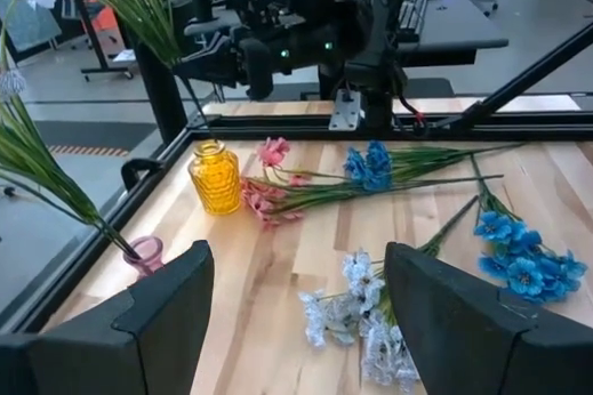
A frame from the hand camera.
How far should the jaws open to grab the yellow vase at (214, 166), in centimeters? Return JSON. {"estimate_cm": 6.5}
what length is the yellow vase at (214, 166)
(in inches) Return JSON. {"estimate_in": 4.2}
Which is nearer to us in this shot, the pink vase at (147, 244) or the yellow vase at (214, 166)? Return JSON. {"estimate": "pink vase"}
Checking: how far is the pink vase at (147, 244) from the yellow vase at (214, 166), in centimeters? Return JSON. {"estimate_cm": 18.8}
